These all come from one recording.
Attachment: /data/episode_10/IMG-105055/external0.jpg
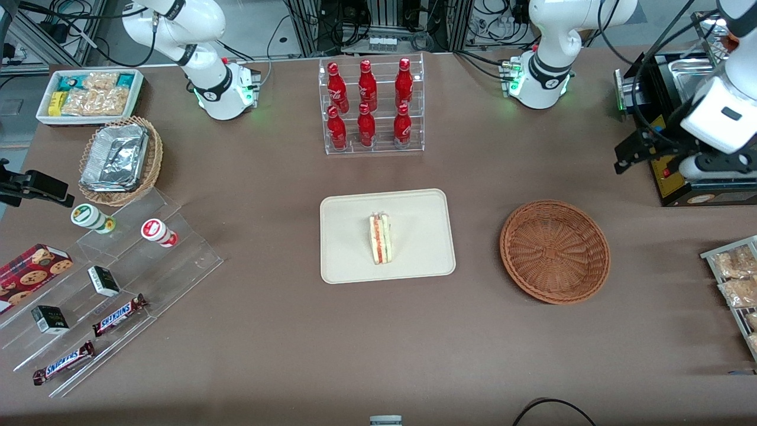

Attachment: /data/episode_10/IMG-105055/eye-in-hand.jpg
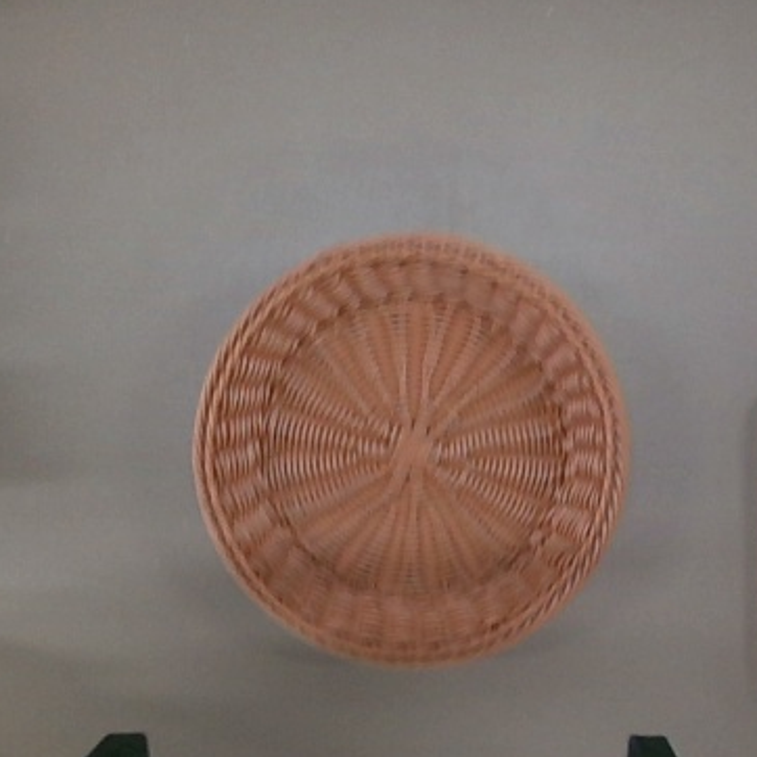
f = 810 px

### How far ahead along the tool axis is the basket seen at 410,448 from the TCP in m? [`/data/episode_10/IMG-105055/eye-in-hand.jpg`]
0.431 meters.

